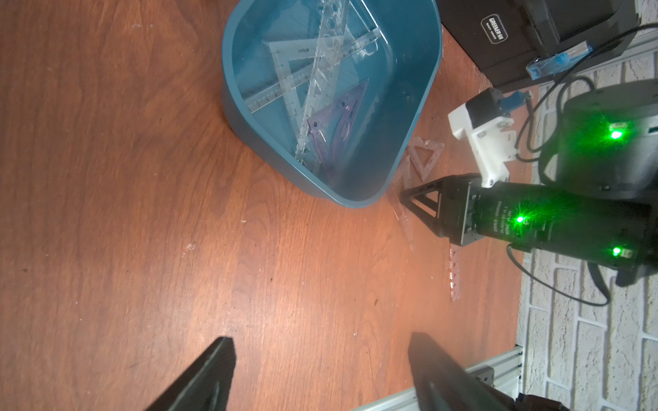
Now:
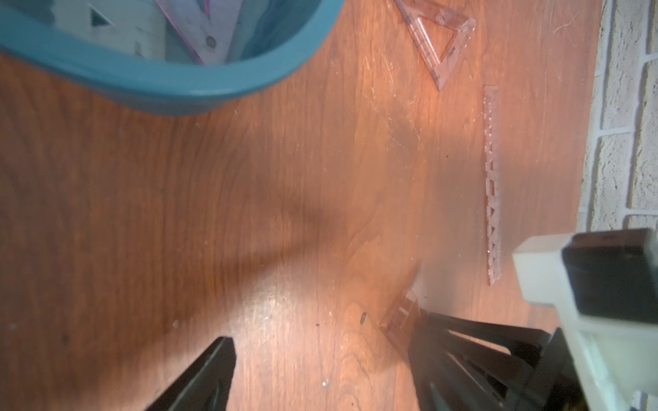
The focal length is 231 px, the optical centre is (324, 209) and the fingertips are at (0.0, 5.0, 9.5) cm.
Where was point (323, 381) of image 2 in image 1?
[354, 332]
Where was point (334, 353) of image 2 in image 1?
[360, 318]
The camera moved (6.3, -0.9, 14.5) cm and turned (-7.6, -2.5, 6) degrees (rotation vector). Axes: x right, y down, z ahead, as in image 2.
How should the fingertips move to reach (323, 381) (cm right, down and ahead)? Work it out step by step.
In image 1: (354, 332)
Lens distortion: small
Without the rotation = (354, 332) rotated by (7.6, 2.5, -6) degrees = (373, 292)
Shift in y = 292 - 381 = -89 px
Pixels from centre = 292 - 209 = 83 px
Depth = (focal length * move down - pixels from centre * move ahead) / shift = (231 * (-0.9) - 83 * 14.5) / (-89) = (-207.9 - 1203.5) / (-89) = -1411.4 / (-89) = 15.9 cm
Right of the camera: about -0.1 cm
Down from the camera: about 11.2 cm
From the fingertips = (right, down, depth) - fingertips = (-0.1, 11.2, 15.9) - (0.0, 5.0, 9.5) = (-0.1, 6.2, 6.4) cm
Between the fingers? no
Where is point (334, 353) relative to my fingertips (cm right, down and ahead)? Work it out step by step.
In image 1: (360, 318)
Lens distortion: small
Without the rotation = (360, 318) rotated by (7.6, 2.5, -6) degrees = (378, 279)
Shift in y = 279 - 353 = -74 px
Pixels from centre = 279 - 209 = 70 px
Depth = (focal length * move down - pixels from centre * move ahead) / shift = (231 * (-0.9) - 70 * 14.5) / (-74) = (-207.9 - 1015) / (-74) = -1222.9 / (-74) = 16.5 cm
Right of the camera: about 0.7 cm
Down from the camera: about 9.6 cm
From the fingertips = (right, down, depth) - fingertips = (0.7, 9.6, 16.5) - (0.0, 5.0, 9.5) = (0.7, 4.6, 7.0) cm
Between the fingers? no
